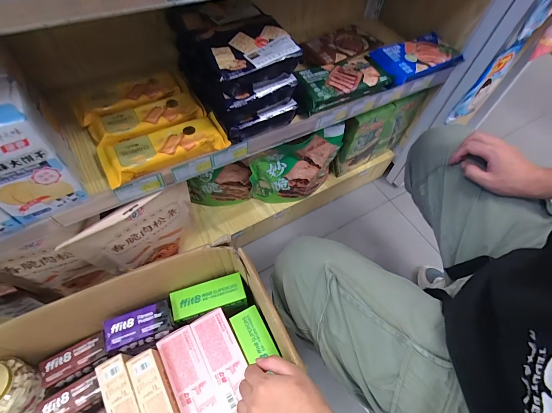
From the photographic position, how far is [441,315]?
1.521 feet

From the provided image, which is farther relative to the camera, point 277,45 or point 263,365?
point 277,45

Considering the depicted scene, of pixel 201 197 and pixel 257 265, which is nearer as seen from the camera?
pixel 201 197

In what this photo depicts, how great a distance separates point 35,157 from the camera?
35.3 cm

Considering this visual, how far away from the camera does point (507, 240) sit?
498 millimetres

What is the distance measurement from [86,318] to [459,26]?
1.033 metres

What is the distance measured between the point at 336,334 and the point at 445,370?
0.478 feet

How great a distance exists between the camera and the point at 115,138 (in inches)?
18.85

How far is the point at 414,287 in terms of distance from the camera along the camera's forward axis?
50.8 centimetres

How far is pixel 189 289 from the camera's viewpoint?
1.833 feet

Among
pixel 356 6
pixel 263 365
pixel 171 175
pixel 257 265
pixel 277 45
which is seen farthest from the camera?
pixel 257 265

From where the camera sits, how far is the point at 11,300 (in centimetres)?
57.3

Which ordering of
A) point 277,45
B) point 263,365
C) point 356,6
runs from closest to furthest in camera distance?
point 263,365 < point 277,45 < point 356,6

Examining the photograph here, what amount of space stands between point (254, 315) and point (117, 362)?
231 millimetres

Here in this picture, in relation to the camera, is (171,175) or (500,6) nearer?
(171,175)

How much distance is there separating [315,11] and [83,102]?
58.8 cm

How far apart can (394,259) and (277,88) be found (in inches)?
28.71

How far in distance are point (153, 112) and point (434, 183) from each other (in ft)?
1.842

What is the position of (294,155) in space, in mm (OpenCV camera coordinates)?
(48, -133, 753)

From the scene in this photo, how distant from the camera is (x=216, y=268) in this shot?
0.560 metres

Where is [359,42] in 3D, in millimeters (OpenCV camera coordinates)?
(208, -407, 712)

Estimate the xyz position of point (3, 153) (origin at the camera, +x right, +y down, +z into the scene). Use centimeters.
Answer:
(-31.2, -6.1, 32.8)

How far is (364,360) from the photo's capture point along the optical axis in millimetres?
422
